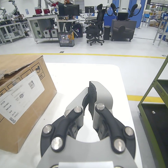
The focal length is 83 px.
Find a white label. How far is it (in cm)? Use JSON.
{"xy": [17, 98], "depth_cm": 19.0}
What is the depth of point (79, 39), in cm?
320.0
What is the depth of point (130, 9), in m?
2.529
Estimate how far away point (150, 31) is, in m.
4.149
